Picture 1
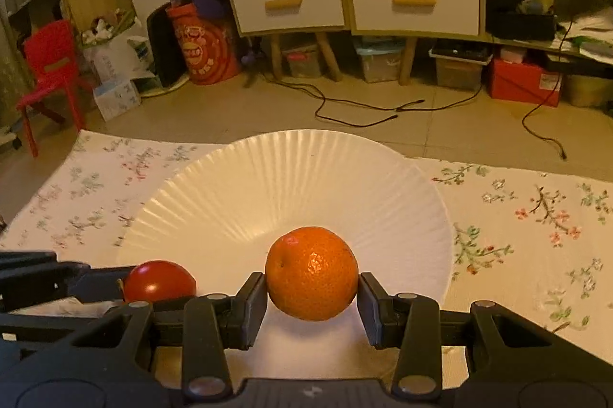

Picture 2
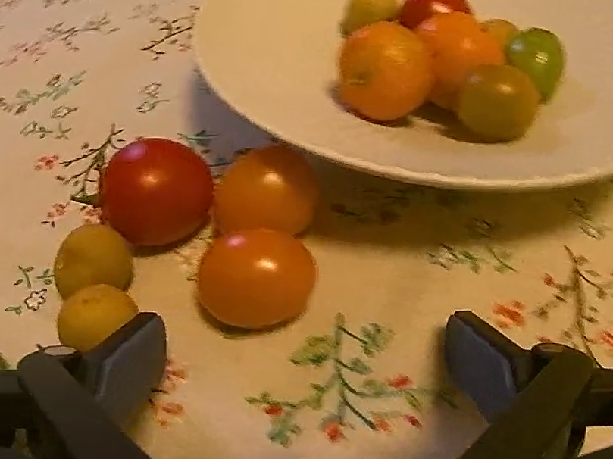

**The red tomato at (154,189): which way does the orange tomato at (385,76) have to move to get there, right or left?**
left

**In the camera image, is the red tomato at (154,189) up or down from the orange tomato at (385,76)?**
down

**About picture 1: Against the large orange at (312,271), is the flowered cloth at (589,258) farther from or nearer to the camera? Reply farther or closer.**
farther

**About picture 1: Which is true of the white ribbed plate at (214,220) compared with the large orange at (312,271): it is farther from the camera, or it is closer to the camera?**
farther

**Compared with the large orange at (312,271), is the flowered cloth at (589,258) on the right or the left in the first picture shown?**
right

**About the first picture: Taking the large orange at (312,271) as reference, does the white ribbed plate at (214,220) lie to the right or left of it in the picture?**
left

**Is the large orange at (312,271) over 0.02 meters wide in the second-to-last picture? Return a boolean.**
true

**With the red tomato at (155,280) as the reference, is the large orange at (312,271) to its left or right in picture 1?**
right

